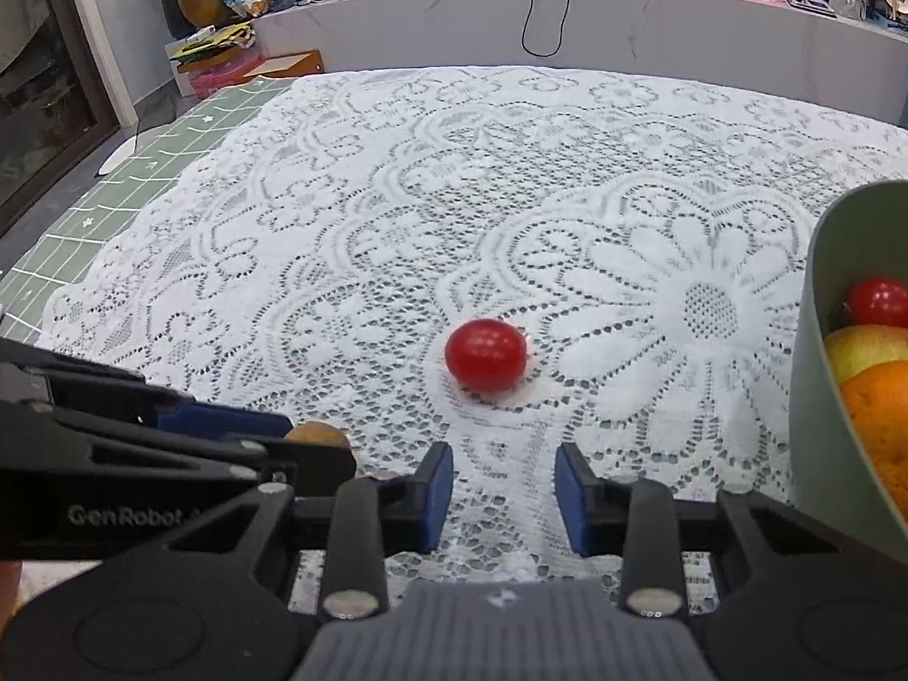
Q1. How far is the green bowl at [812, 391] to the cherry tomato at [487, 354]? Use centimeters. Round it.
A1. ~12 centimeters

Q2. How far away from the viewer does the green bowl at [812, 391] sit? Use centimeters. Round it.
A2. ~12 centimeters

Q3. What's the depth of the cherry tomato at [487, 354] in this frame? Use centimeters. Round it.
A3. ~20 centimeters

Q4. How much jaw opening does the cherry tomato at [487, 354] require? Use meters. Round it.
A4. ~0.03 meters

